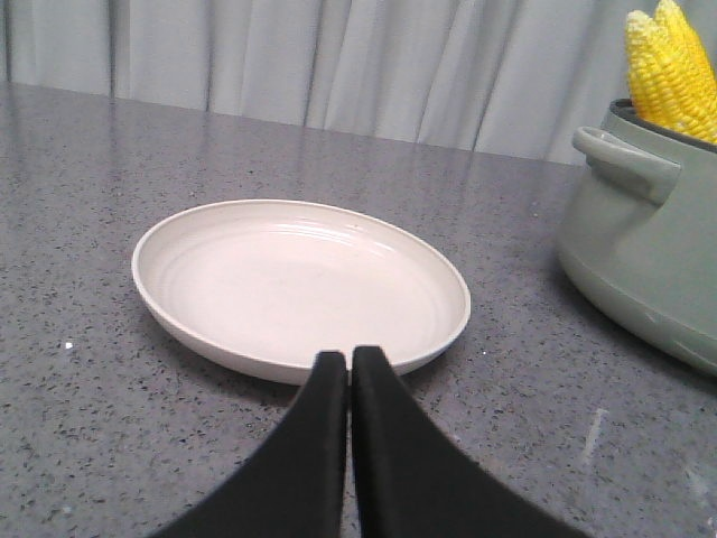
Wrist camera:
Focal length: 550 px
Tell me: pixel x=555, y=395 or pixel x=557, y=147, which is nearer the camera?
Pixel x=555, y=395.
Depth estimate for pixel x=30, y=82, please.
About 0.709 metres.
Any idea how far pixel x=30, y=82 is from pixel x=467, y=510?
About 0.803 metres.
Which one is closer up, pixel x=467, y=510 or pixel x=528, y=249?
Pixel x=467, y=510.
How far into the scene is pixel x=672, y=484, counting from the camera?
About 0.258 metres.
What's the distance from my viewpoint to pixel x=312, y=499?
About 0.066 metres.
